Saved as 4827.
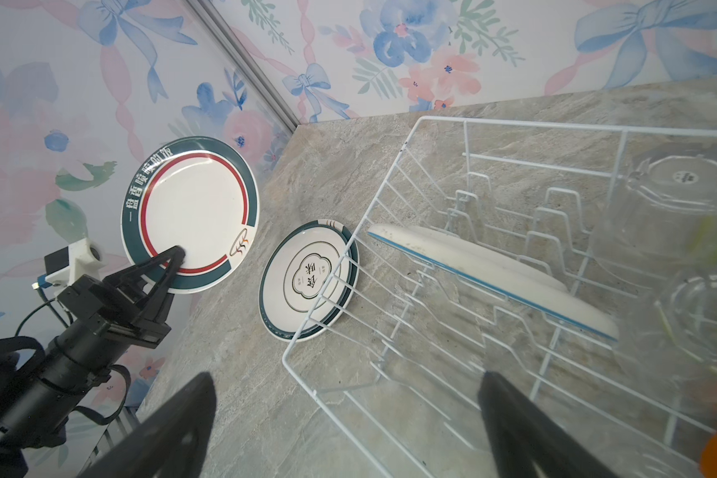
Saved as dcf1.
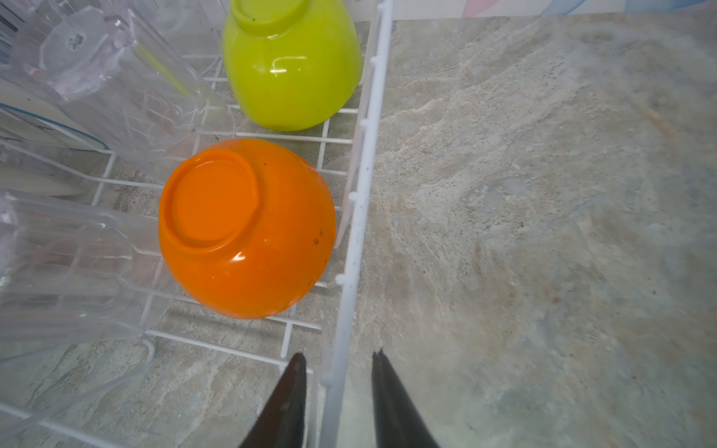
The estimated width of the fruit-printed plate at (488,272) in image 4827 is 2.3 centimetres.
